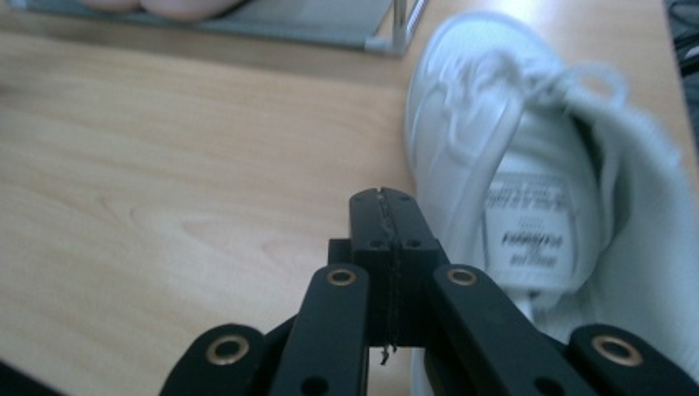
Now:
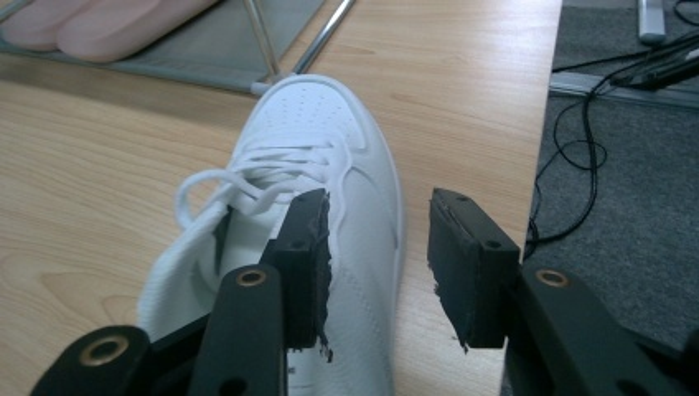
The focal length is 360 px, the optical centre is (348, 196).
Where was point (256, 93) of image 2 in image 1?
[369, 49]
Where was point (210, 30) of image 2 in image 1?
out of view
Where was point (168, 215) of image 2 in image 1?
[310, 162]
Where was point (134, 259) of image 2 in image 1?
[285, 205]
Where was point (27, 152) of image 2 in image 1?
[124, 108]
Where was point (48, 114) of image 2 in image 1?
[136, 72]
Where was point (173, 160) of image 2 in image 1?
[297, 111]
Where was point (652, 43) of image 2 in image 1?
hidden
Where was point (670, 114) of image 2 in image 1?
hidden
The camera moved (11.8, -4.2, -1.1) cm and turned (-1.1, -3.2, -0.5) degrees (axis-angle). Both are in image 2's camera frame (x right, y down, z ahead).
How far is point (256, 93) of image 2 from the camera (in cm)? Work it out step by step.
In image 1: (369, 49)
Lens distortion: small
With the camera's turn undone = (369, 49) rotated by (1.1, 3.2, 0.5) degrees = (391, 40)
Shift in x = 391 - 256 = 135 px
Pixels from centre = 391 - 348 = 43 px
Depth = (focal length * move right - pixels from centre * move ahead) / shift = (360 * 11.8 - 43 * (-1.1)) / 135 = (4248 - (-47.3)) / 135 = 4295.3 / 135 = 31.8 cm
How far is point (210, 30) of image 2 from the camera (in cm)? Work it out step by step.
In image 1: out of view, so can't triangulate
Estimated depth ≈ 39.4 cm
